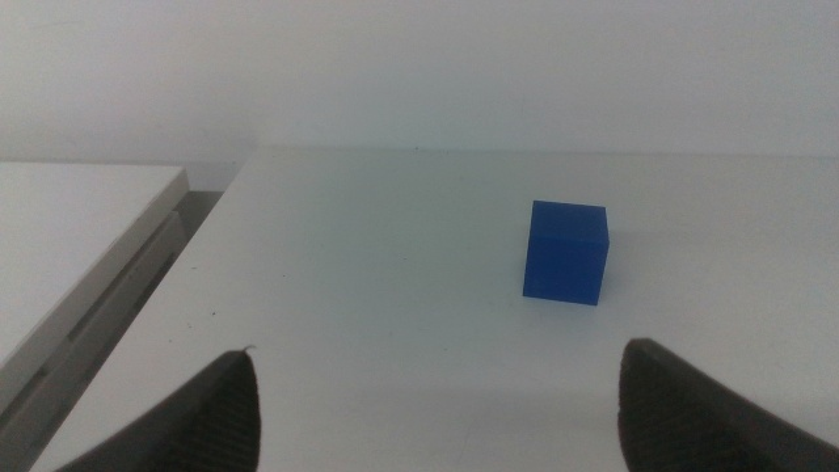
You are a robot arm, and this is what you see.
Sideways adjustment for the blue cube seen at (565,252) (inches)?
3.6 inches to the right
how far ahead of the gripper tips is the blue cube seen at (565,252) along its axis
Report lengths in inches.
10.0 inches
